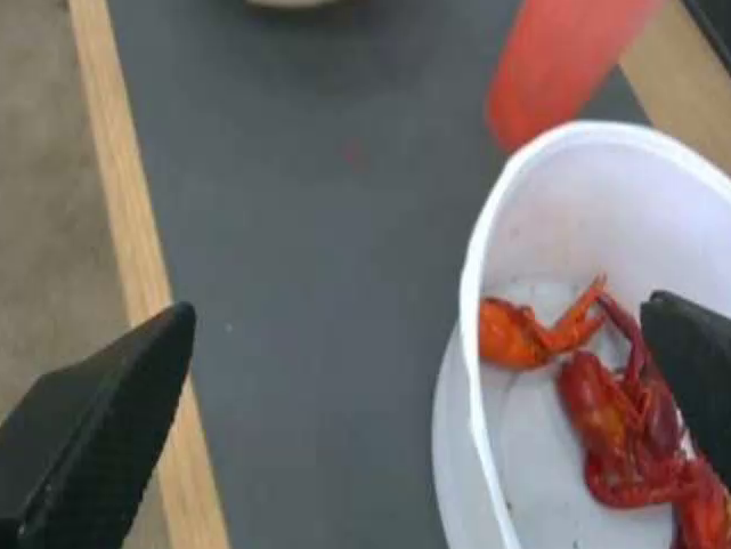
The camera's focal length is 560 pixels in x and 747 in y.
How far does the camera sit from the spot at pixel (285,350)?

29.2 cm

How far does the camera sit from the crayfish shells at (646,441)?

30.9 cm

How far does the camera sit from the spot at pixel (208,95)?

33.9 cm

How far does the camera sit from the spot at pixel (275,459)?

27.1 cm

